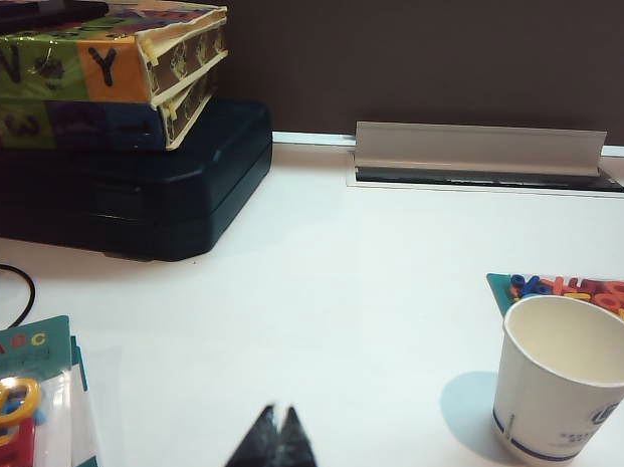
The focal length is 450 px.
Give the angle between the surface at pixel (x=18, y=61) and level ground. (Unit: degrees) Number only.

90

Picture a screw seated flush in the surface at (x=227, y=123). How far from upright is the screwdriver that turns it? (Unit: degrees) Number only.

1

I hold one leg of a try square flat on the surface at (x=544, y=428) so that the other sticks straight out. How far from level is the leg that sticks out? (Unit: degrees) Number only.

6

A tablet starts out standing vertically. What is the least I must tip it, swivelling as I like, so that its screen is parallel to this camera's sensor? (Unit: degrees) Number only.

31

